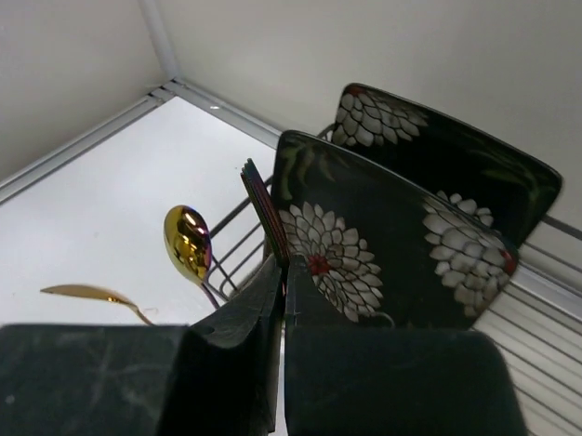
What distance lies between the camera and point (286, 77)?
1.805 ft

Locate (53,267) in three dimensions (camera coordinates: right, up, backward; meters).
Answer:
(-0.312, -0.065, -0.483)

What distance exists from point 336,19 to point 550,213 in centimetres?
33.6

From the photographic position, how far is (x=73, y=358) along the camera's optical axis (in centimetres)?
3.2

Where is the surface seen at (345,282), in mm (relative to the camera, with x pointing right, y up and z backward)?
(52, -61, -349)

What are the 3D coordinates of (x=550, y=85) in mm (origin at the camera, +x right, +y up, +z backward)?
(239, 121, -325)

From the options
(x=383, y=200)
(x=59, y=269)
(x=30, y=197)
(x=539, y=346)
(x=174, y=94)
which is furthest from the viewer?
(x=174, y=94)

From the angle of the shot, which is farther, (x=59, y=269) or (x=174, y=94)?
(x=174, y=94)

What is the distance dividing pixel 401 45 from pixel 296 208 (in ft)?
0.737

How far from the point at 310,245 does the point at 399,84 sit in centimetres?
23.0

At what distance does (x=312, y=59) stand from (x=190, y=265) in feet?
1.169

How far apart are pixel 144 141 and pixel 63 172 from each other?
13.3 centimetres

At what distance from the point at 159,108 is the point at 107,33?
145 millimetres

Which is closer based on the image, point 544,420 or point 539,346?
point 544,420

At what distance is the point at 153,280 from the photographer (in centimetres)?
46.9

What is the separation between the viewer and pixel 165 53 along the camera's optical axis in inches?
28.65

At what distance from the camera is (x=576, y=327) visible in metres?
0.396

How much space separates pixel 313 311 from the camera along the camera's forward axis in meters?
0.087

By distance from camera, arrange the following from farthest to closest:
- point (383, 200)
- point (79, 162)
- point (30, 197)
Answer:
point (79, 162) > point (30, 197) > point (383, 200)

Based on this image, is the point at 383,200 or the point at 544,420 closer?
the point at 383,200

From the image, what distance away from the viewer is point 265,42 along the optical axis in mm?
533

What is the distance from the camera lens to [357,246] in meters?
0.318

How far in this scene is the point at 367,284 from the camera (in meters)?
0.331
